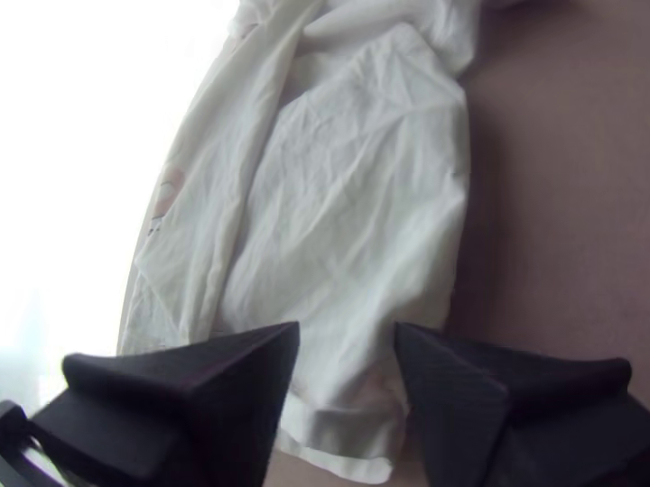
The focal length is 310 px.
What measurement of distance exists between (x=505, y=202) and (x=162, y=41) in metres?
0.720

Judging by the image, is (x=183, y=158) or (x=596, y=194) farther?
(x=183, y=158)

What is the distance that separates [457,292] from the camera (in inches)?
5.50

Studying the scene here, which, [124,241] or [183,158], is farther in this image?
[124,241]

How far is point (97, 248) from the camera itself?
459 millimetres

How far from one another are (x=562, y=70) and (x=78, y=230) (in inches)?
26.41

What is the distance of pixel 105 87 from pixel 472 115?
63.5 cm

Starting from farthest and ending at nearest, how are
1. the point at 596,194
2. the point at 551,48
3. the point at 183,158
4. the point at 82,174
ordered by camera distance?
the point at 82,174
the point at 183,158
the point at 551,48
the point at 596,194

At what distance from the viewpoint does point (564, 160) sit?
0.397 feet

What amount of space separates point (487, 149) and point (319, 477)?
8.45 inches

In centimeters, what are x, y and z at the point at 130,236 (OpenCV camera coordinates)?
(-36.1, -1.4, 49.7)

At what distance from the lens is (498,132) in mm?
148

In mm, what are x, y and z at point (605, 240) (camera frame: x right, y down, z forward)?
(128, -2, 100)

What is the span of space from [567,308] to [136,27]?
0.798m

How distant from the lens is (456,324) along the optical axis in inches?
5.32

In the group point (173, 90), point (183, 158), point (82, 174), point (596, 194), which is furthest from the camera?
point (173, 90)

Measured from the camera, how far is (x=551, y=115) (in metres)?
0.130

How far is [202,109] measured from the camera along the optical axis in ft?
0.944

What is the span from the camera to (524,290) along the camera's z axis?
12.0 centimetres

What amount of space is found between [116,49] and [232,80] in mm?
436

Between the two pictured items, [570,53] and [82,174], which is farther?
[82,174]

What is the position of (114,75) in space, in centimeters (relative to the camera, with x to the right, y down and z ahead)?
(-42.7, -33.5, 44.8)

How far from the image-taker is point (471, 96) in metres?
0.164
